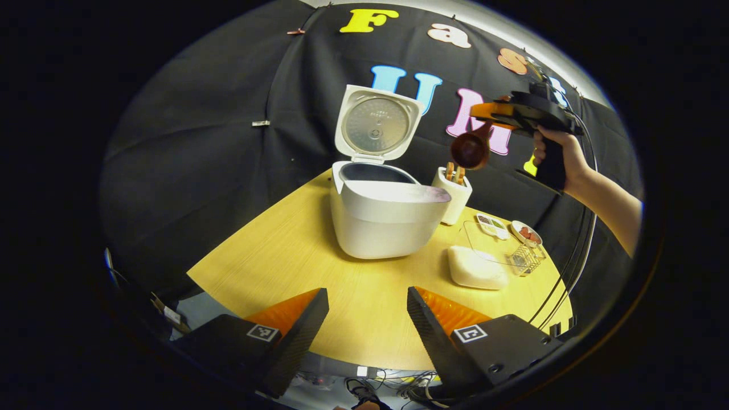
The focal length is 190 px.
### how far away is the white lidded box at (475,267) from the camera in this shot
It's roughly 35 cm from the lens.

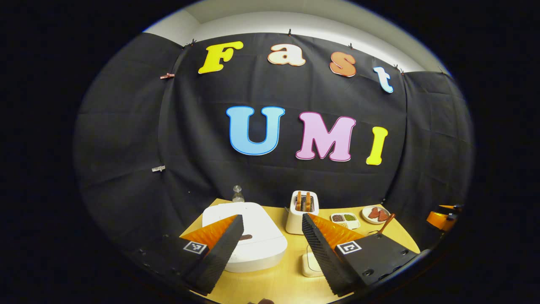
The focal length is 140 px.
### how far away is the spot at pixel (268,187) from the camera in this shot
It's roughly 78 cm from the lens.

